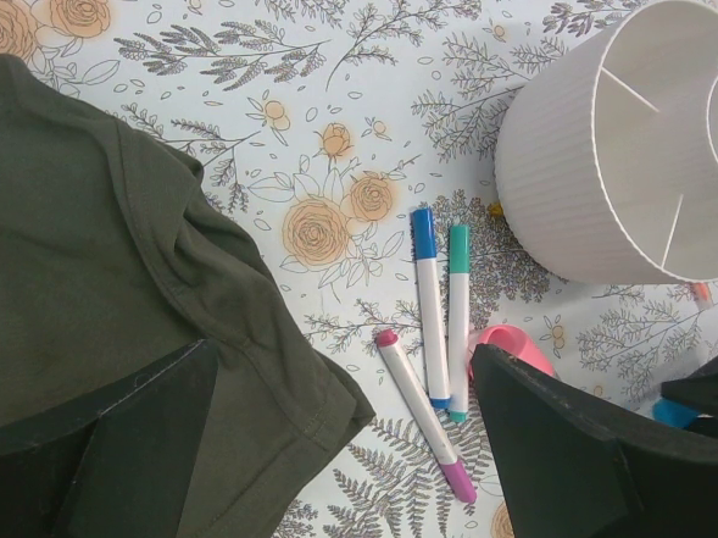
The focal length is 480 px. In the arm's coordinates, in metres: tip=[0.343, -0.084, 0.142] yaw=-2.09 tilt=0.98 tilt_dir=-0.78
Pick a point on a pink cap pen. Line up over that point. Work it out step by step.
Pink cap pen: at (394, 354)
Going straight down, the gripper lands at: (277, 340)
Offset right in the picture ≈ 0.073 m
Offset up in the picture ≈ -0.009 m
Picture right, in the arm's axes = (cos(yaw), sin(yaw)) = (cos(-2.09), sin(-2.09)) = (-0.496, -0.868)
Picture up, in the arm's axes = (-sin(yaw), cos(yaw)) = (0.868, -0.496)
Move = offset right · picture right + offset up · picture up = 0.073 · (-0.496, -0.868) + (-0.009) · (0.868, -0.496) = (-0.044, -0.059) m
Target = tip + move = (0.343, -0.084) + (-0.044, -0.059) = (0.299, -0.143) m
Length of the move = √((-0.044)² + (-0.059)²) = 0.074 m
Lined up before moving (within 0.02 m)? 0.074 ≥ 0.02, so no
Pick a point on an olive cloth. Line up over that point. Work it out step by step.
Olive cloth: at (104, 260)
Going straight down, the gripper lands at: (277, 340)
Offset right in the picture ≈ -0.080 m
Offset up in the picture ≈ 0.036 m
Picture right, in the arm's axes = (cos(yaw), sin(yaw)) = (cos(-2.09), sin(-2.09)) = (-0.496, -0.868)
Picture up, in the arm's axes = (-sin(yaw), cos(yaw)) = (0.868, -0.496)
Move = offset right · picture right + offset up · picture up = -0.080 · (-0.496, -0.868) + 0.036 · (0.868, -0.496) = (0.071, 0.052) m
Target = tip + move = (0.343, -0.084) + (0.071, 0.052) = (0.414, -0.032) m
Length of the move = √(0.071² + 0.052²) = 0.088 m
Lined up before moving (within 0.02 m)? 0.088 ≥ 0.02, so no
